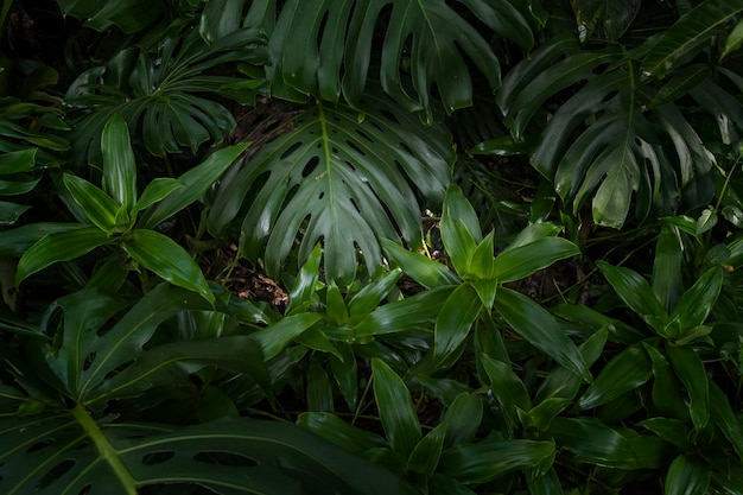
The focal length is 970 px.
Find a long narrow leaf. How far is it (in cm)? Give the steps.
Location: (395, 408)
Endpoints: (378, 359), (410, 454)
Size in pixels = √((410 - 378)² + (454 - 359)²) = 100 px
Physical size ≈ 16.8 cm
Distance = focal length · physical size / size in pixels = 970 · 16.8 / 100 = 163.0 cm
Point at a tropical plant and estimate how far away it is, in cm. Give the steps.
Location: (125, 215)
Endpoints: (18, 262), (246, 146)
Size in pixels = √((246 - 18)² + (262 - 146)²) = 256 px
Physical size ≈ 44.5 cm
Distance = focal length · physical size / size in pixels = 970 · 44.5 / 256 = 168.6 cm
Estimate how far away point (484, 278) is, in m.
1.723
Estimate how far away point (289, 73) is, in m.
1.958
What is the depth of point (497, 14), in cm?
196.9
